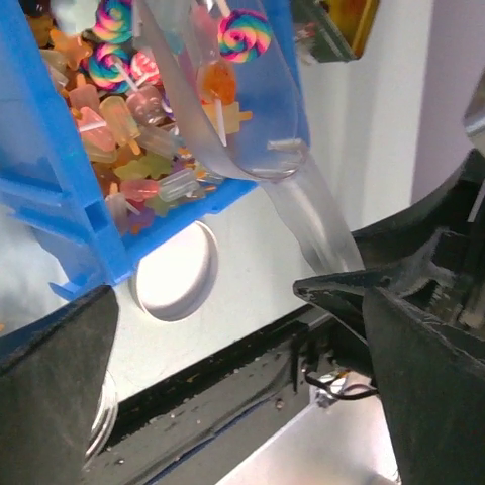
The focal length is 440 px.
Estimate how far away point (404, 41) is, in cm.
59.0
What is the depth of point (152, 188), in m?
0.26
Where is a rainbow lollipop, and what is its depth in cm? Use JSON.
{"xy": [109, 60], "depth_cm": 22.9}
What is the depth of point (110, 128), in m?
0.25
